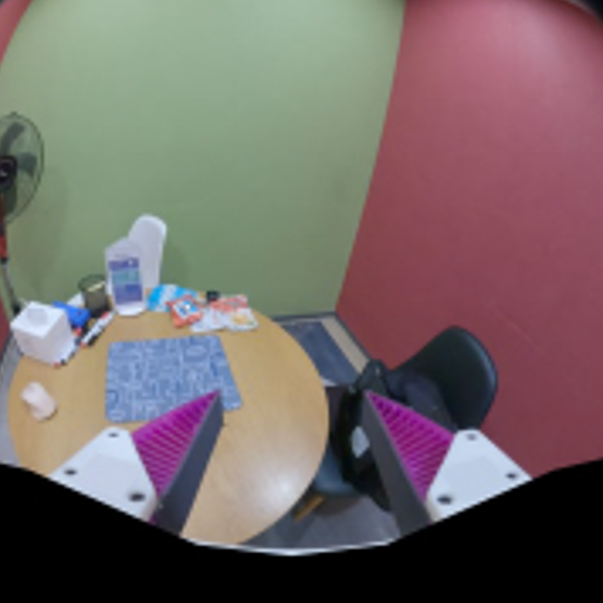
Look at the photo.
Compute the norm of the vector from the white jug at pixel column 137, row 262 to the round wooden table at pixel column 262, row 418. (Unit: cm)
51.5 cm.
If I'm looking through this camera, how far away is the white jug at pixel column 137, row 262 in cm?
70.6 cm.
From the camera's viewpoint, is the blue patterned mat at pixel column 157, row 374 closer in than the spot at pixel column 465, row 133?
Yes.
How far off is the spot at pixel column 465, row 133 from the blue patterned mat at pixel column 157, row 374 in cm?
157.9 cm.
